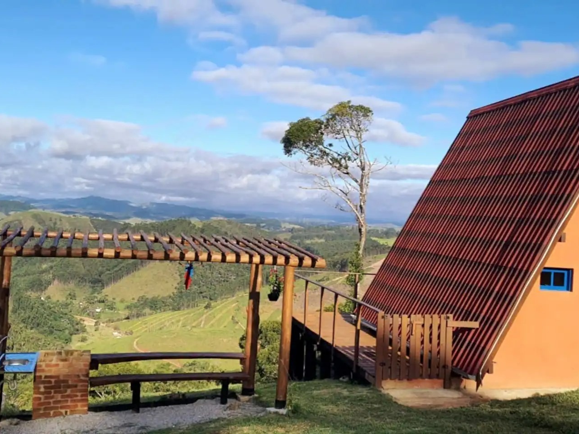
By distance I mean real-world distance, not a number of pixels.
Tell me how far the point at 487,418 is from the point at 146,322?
68.5 m

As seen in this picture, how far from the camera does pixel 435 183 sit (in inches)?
570

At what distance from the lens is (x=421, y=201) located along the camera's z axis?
14.7 m

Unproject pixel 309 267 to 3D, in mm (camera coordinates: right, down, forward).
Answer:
(288, 731, 8138)

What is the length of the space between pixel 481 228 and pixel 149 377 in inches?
264

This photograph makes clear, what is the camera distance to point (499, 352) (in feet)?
30.9

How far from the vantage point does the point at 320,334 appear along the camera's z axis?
41.3ft

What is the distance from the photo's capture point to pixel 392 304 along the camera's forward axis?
41.6ft

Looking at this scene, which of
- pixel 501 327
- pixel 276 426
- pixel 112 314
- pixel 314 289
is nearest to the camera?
pixel 276 426

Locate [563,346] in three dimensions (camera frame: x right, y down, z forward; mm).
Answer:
(4706, 2229, 9637)

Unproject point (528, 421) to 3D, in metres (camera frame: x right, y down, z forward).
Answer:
(3.16, 2.70, 7.42)

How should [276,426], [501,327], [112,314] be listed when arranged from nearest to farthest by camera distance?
[276,426]
[501,327]
[112,314]

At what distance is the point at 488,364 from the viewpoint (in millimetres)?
8888

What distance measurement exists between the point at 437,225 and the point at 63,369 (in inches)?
333

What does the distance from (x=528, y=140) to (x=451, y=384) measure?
205 inches

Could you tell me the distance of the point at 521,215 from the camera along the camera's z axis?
32.9ft

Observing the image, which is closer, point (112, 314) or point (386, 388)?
point (386, 388)

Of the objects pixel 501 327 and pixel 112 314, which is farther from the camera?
pixel 112 314

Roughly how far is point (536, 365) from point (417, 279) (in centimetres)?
334

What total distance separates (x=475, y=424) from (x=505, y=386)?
2.63m

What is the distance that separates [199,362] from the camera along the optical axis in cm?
5529

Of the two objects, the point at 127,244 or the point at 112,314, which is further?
the point at 112,314

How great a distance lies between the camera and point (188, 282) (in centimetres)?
1018
